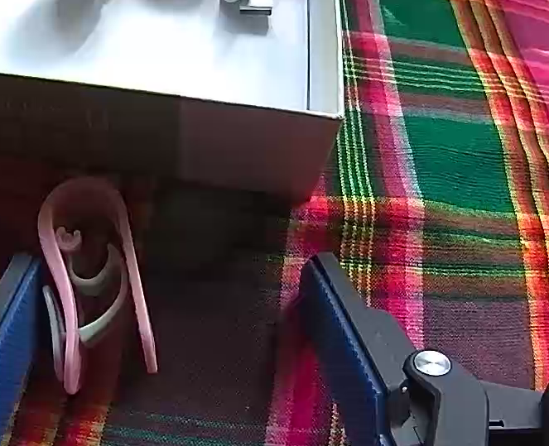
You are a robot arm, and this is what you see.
<question>Does pixel (72, 443) or pixel (521, 381) sit farther from the camera? Tell me briefly.</question>
<answer>Pixel (521, 381), I'd say.</answer>
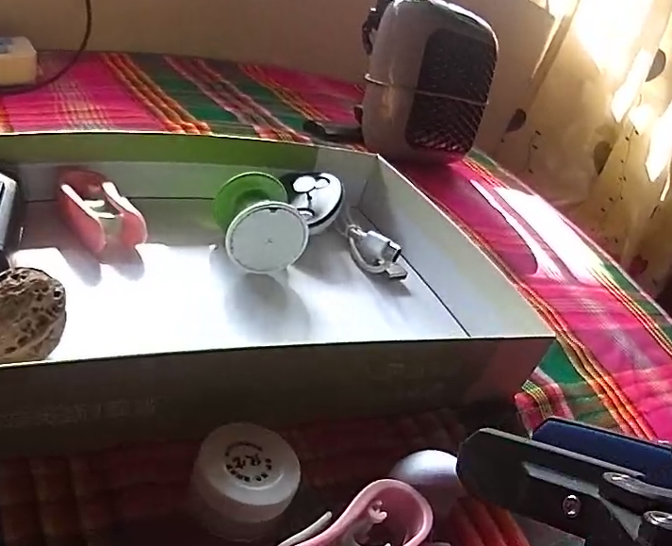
<question>Does pixel (122, 207) or pixel (651, 419) sit farther from the camera? Tell me briefly.</question>
<answer>Pixel (651, 419), I'd say.</answer>
